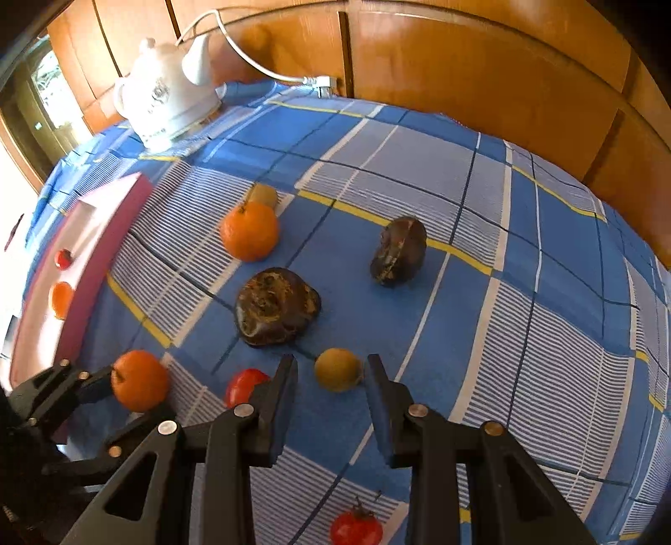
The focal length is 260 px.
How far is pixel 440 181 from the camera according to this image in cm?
19.8

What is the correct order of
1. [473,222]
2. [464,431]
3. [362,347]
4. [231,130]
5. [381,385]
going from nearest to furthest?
[464,431] < [381,385] < [362,347] < [473,222] < [231,130]

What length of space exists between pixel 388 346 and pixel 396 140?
0.212 metres

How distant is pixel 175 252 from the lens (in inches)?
7.26

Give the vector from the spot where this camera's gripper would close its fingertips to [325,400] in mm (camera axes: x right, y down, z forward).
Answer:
(-4, 22, 2)

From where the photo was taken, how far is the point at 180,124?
0.267m

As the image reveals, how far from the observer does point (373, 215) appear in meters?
0.185

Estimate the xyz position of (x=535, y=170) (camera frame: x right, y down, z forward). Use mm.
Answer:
(241, -144, 205)

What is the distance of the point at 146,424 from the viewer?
4.19 inches

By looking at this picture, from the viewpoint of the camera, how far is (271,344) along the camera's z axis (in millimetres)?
136

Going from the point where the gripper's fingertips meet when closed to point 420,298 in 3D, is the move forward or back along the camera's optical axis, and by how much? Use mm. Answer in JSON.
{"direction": "forward", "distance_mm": 24}

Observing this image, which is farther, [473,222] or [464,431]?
[473,222]

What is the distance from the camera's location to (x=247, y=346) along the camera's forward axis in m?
0.148

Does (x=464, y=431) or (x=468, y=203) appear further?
(x=468, y=203)

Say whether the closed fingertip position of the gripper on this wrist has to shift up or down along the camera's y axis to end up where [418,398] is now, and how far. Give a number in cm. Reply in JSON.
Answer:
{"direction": "down", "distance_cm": 2.2}

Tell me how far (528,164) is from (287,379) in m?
0.329

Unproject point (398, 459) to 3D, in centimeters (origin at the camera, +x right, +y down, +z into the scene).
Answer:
(2.1, 5.1, 6.5)

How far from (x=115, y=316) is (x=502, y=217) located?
0.330 metres

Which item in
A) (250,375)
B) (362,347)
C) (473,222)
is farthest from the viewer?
(473,222)

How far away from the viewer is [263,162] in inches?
8.91

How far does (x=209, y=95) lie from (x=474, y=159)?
14.77 inches

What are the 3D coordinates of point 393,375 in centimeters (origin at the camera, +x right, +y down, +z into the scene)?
(3.5, 4.6, 13.5)

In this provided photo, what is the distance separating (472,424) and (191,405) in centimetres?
16.6

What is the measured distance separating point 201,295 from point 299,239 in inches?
3.18

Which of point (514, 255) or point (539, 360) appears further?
point (514, 255)

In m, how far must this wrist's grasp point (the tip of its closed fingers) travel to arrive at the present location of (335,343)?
0.019

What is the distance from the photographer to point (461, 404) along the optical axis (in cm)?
12.2
